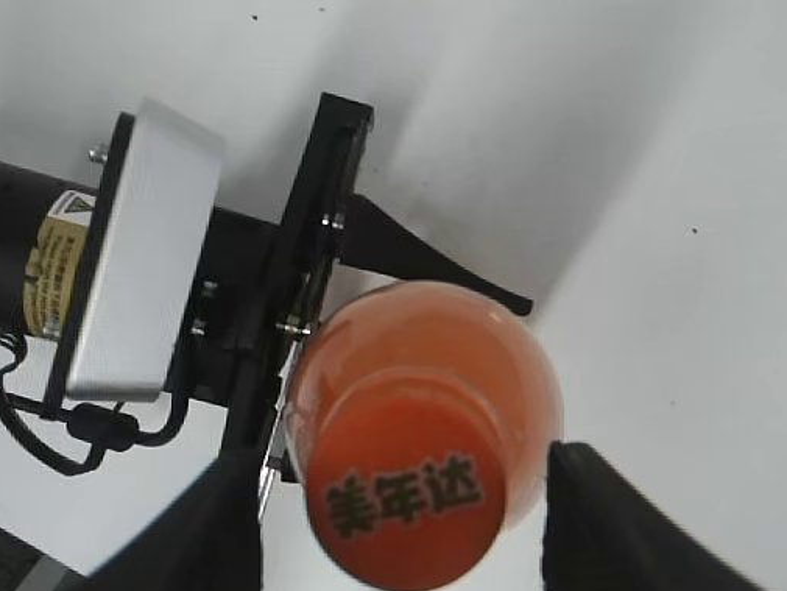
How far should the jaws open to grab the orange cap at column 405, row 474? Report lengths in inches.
1.1 inches
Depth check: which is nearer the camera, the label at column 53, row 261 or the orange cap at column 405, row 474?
The orange cap
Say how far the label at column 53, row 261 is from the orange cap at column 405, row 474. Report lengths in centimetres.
18.4 centimetres
